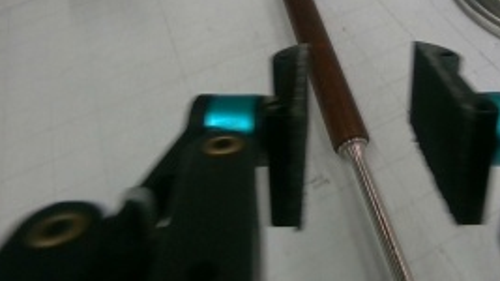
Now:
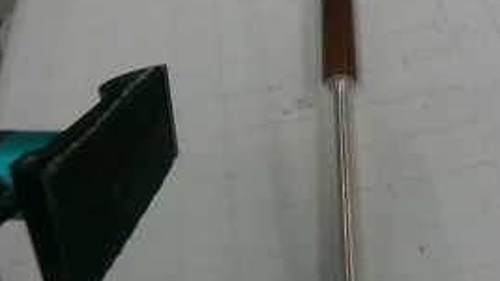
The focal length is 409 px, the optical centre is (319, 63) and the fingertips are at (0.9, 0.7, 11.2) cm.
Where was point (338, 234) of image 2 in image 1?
out of view
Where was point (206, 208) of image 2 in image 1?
out of view
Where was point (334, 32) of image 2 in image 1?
[333, 97]
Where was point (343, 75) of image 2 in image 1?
[356, 139]
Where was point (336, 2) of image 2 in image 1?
[324, 67]
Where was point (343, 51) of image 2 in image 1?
[348, 114]
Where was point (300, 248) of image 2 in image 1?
out of view
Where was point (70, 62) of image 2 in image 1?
[27, 203]
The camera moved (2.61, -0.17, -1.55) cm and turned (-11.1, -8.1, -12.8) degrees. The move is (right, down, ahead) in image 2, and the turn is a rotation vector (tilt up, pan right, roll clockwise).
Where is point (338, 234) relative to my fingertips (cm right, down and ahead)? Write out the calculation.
In image 1: out of view, so can't triangulate
Depth by eye ≈ 17.3 cm
Right of the camera = (x - centre x) × depth / focal length = (338 - 319) × 17.3 / 409 = 0.8 cm
Down from the camera = (y - centre y) × depth / focal length = (234 - 63) × 17.3 / 409 = 7.2 cm
From the fingertips = (right, down, depth) - fingertips = (0.8, 7.2, 17.3) - (0.9, 0.7, 11.2) = (-0.1, 6.5, 6.1) cm
Between the fingers? no
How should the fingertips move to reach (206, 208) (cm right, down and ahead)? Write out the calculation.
In image 1: out of view, so can't triangulate
Depth by eye ≈ 18.2 cm
Right of the camera = (x - centre x) × depth / focal length = (206 - 319) × 18.2 / 409 = -5.0 cm
Down from the camera = (y - centre y) × depth / focal length = (208 - 63) × 18.2 / 409 = 6.5 cm
From the fingertips = (right, down, depth) - fingertips = (-5.0, 6.5, 18.2) - (0.9, 0.7, 11.2) = (-5.9, 5.8, 7.0) cm
Between the fingers? no
